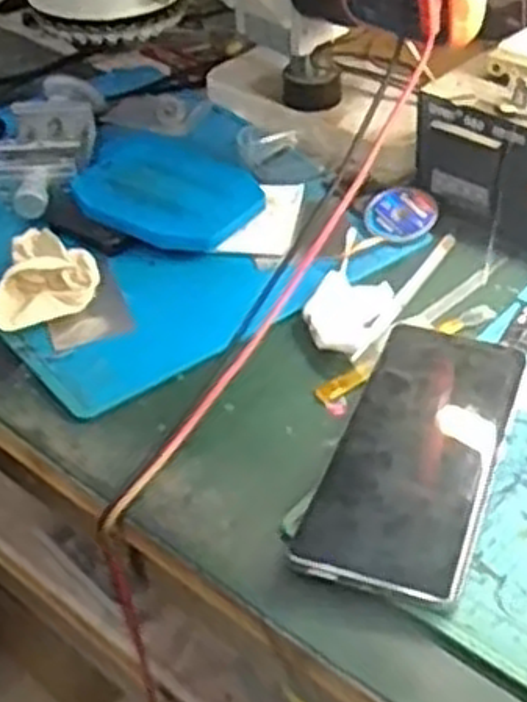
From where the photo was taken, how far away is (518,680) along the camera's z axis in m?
0.39

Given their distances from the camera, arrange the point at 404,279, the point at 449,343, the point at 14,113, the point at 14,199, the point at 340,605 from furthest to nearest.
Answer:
1. the point at 14,113
2. the point at 14,199
3. the point at 404,279
4. the point at 449,343
5. the point at 340,605

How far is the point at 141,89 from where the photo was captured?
0.79m

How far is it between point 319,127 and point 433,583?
0.40m

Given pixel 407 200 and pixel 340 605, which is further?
pixel 407 200

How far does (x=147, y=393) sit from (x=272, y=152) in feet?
0.79

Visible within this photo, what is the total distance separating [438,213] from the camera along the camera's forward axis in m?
0.62

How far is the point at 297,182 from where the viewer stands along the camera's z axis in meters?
0.67

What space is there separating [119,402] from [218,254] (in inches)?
4.93

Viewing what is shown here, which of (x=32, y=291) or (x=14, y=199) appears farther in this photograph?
(x=14, y=199)

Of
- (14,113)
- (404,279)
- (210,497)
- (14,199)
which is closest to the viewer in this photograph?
(210,497)

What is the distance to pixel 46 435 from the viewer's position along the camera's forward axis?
0.52m

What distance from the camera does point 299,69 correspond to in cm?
71.0

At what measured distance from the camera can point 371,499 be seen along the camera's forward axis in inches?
17.56

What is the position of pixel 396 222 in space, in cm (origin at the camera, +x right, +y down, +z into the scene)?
(8.3, -8.0, 61.8)

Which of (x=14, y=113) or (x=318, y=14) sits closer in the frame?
(x=318, y=14)

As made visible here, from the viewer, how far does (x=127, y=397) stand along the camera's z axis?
0.54 m

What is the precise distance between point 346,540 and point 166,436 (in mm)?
113

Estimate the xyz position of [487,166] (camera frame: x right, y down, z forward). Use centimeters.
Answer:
(13.4, -11.1, 58.6)

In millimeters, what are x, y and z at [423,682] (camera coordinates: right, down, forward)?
(63, 129, 398)

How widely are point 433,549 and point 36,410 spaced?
220 millimetres

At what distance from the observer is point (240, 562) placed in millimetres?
444

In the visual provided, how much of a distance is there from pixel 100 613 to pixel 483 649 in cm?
27.4
